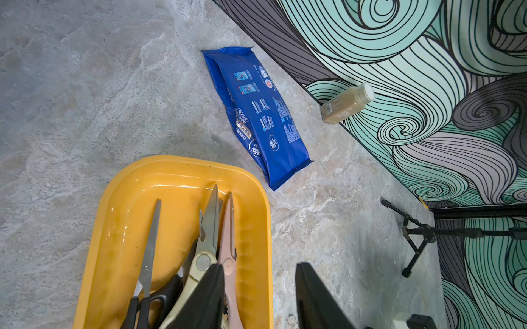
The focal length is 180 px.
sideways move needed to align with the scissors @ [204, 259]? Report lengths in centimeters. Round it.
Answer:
6cm left
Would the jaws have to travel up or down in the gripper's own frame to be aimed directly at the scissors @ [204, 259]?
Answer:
down
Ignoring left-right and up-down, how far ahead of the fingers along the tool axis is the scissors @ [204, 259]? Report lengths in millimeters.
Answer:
about 77mm
